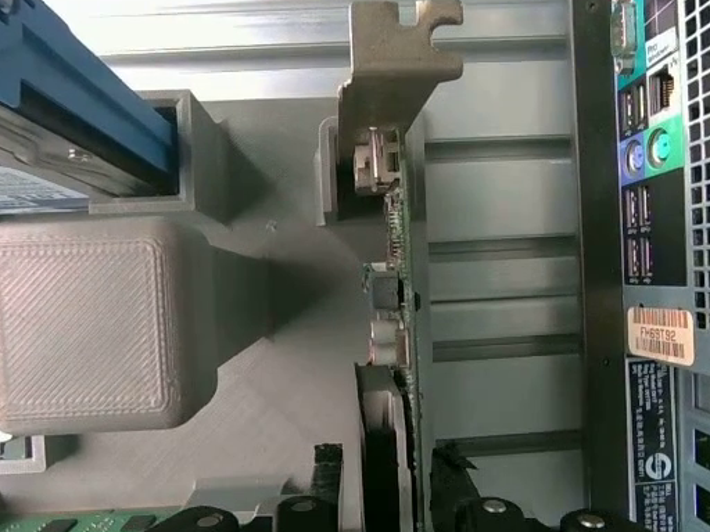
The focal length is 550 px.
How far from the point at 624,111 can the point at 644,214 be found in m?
0.039

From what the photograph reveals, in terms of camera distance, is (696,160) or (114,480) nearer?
(696,160)

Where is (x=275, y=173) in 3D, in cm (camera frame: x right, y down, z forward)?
(-3.1, -3.6, 21.5)

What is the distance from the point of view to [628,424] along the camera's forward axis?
201 millimetres

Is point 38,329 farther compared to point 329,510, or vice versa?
point 329,510

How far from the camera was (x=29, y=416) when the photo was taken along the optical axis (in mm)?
70

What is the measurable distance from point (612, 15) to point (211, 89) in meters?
0.152

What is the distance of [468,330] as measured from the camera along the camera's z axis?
21.9 cm

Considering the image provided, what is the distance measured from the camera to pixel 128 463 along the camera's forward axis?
0.209 m

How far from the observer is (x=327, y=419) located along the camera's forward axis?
213 mm

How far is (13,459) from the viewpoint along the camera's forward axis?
195 millimetres

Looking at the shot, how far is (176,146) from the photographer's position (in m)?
0.174

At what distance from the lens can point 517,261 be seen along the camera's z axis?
0.219m

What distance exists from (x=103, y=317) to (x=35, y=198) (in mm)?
126

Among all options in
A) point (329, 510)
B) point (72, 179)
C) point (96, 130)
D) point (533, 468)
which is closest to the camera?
point (329, 510)

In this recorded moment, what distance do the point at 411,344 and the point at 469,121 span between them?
12.0 cm

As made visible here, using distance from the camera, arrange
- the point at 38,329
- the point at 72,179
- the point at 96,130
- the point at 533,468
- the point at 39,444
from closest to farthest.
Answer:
the point at 38,329 → the point at 96,130 → the point at 72,179 → the point at 39,444 → the point at 533,468

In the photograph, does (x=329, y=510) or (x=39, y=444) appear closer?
(x=329, y=510)

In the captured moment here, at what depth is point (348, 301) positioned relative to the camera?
215mm

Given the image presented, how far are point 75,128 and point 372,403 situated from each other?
93 millimetres

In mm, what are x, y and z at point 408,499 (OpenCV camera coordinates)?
(13, 59, 134)

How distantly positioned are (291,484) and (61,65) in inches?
6.52

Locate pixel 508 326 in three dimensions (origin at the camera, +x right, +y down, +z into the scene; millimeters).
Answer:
(62, 25, 219)
